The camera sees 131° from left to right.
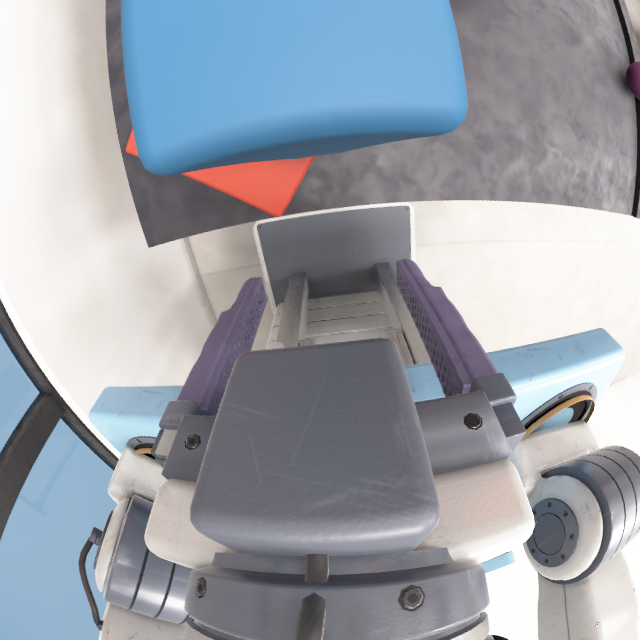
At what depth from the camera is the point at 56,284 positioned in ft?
1.499

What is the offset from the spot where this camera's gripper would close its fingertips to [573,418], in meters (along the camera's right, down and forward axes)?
(0.262, 0.128, 0.029)

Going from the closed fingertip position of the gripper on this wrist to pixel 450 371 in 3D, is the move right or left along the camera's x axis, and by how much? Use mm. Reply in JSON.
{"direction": "right", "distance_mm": 38}

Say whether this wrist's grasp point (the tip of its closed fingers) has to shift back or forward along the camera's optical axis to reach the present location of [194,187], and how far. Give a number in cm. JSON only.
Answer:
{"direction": "forward", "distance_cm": 12.9}

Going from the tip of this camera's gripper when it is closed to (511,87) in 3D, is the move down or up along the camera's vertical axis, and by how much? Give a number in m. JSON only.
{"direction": "up", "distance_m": 0.274}

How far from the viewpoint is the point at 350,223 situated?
88.5 cm

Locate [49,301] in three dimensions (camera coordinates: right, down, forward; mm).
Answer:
(-633, -43, 434)

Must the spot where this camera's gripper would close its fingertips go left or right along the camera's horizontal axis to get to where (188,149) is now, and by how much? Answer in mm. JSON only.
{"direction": "left", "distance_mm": 24}

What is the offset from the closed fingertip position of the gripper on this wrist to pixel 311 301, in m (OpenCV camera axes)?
(-0.037, -0.044, 0.854)

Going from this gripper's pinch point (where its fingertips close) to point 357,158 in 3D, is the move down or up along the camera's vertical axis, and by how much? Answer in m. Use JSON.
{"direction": "up", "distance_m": 0.161}

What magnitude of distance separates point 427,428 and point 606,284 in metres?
2.286

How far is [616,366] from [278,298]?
3.273 feet

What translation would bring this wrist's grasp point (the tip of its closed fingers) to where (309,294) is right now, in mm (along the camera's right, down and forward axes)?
(-45, -70, 866)

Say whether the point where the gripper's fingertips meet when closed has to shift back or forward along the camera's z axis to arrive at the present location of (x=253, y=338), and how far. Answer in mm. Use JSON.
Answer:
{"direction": "back", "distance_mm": 28}

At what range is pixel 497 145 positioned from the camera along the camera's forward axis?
256 millimetres

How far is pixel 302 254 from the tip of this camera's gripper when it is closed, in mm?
808

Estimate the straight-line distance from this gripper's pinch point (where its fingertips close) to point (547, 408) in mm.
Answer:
218

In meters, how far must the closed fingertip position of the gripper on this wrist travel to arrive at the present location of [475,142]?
0.285

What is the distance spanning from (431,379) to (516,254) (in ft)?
4.496

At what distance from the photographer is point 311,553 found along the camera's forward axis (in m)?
0.028
